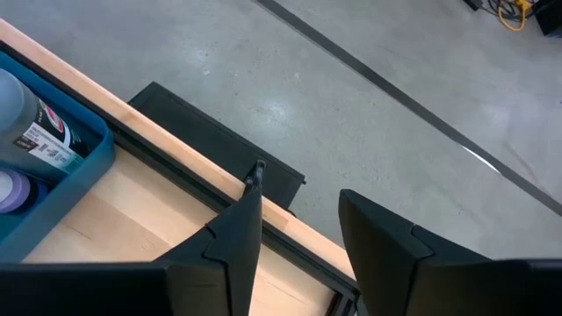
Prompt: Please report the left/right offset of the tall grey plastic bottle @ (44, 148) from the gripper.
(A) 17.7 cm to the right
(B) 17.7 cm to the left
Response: (B) 17.7 cm to the left

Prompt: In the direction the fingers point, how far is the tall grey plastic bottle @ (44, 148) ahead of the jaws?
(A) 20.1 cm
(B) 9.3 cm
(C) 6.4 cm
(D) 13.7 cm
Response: (B) 9.3 cm

